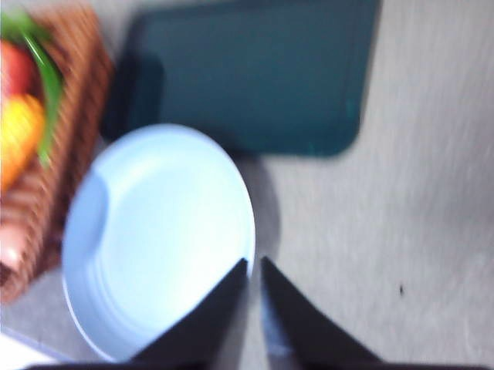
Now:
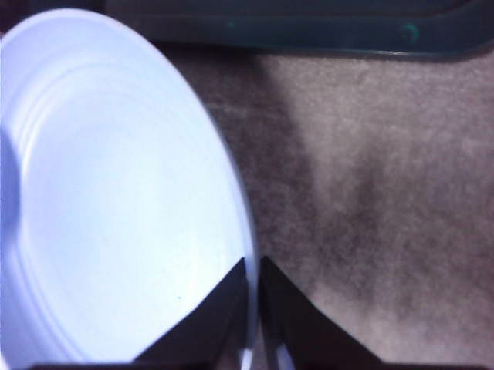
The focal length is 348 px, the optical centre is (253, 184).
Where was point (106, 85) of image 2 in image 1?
[176, 168]
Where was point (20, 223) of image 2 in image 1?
[100, 248]
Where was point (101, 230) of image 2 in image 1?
[159, 245]
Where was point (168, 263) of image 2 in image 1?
[201, 257]
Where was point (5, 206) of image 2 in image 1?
[92, 237]
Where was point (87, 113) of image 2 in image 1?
[161, 182]
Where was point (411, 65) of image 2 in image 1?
[312, 162]
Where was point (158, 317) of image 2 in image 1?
[192, 290]
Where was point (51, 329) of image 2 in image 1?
[114, 313]
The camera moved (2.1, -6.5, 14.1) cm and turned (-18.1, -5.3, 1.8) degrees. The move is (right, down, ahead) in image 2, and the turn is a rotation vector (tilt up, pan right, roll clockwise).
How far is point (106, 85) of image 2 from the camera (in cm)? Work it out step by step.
Same point in image 1: (176, 168)
Lens distortion: small
With the camera's turn undone = (176, 168) rotated by (18.1, 5.3, -1.8) degrees = (203, 56)
Shift in x = 203 - 106 = 97 px
Pixels from centre = 203 - 253 = -50 px
Depth = (focal length × move right - pixels from centre × move ahead) / shift = (348 × 2.1 - (-50) × 14.1) / 97 = (730.8 - (-705)) / 97 = 1435.8 / 97 = 14.8 cm
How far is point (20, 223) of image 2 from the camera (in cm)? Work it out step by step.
Same point in image 1: (100, 248)
Lens distortion: small
With the camera's turn undone = (100, 248) rotated by (18.1, 5.3, -1.8) degrees = (139, 141)
Shift in x = 139 - 20 = 119 px
Pixels from centre = 139 - 253 = -114 px
Depth = (focal length × move right - pixels from centre × move ahead) / shift = (348 × 2.1 - (-114) × 14.1) / 119 = (730.8 - (-1607.4)) / 119 = 2338.2 / 119 = 19.6 cm
